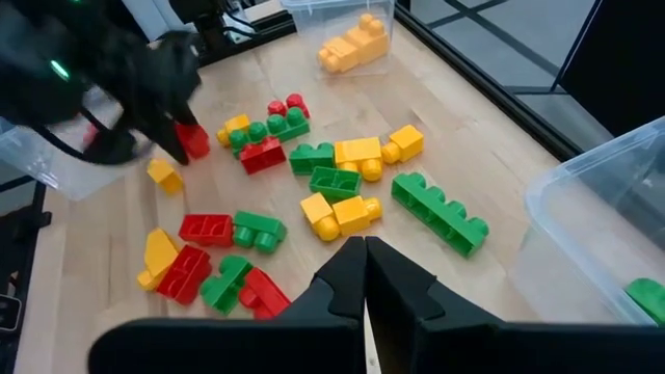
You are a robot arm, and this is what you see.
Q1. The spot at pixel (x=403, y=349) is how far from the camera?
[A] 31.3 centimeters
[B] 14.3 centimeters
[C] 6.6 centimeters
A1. C

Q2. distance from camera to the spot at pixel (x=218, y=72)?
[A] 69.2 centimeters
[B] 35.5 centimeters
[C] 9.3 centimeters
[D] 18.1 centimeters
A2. A

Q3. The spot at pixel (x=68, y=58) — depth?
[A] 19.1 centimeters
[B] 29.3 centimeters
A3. B

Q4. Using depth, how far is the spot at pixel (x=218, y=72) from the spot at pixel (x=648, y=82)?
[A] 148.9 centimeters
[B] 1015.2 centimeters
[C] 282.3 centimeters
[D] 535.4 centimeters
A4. A

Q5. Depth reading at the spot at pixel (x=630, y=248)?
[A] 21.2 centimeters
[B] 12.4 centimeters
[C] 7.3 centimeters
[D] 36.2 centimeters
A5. D

